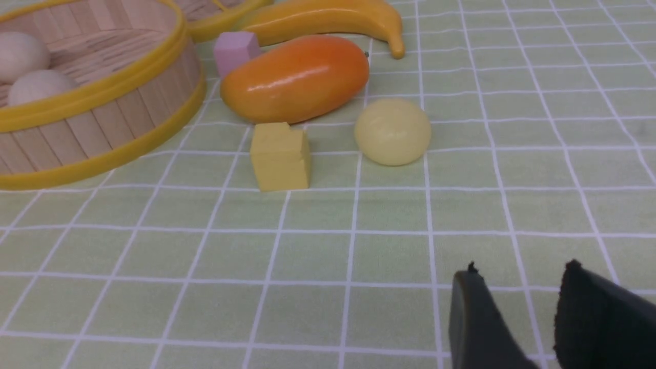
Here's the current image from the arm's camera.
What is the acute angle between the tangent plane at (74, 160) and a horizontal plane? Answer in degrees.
88
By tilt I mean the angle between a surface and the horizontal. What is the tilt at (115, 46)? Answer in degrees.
2
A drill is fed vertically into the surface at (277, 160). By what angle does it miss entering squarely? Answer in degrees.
90
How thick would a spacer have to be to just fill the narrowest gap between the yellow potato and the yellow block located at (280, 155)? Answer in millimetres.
35
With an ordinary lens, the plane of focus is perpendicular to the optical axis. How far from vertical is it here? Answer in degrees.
42
